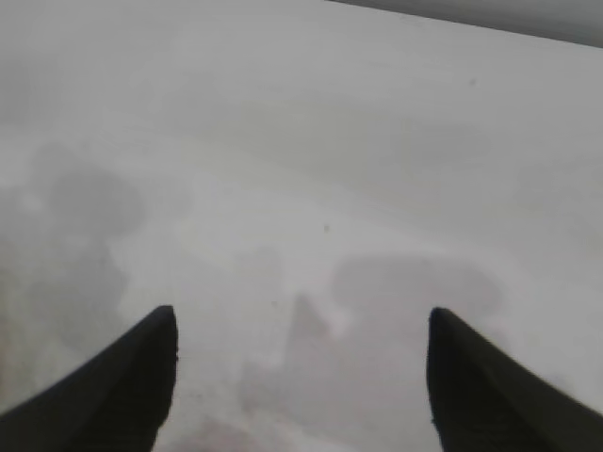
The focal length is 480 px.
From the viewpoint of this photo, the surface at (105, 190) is 30.8 cm away.
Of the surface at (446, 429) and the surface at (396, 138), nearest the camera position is the surface at (446, 429).
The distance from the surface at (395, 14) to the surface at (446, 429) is 25.7 cm.
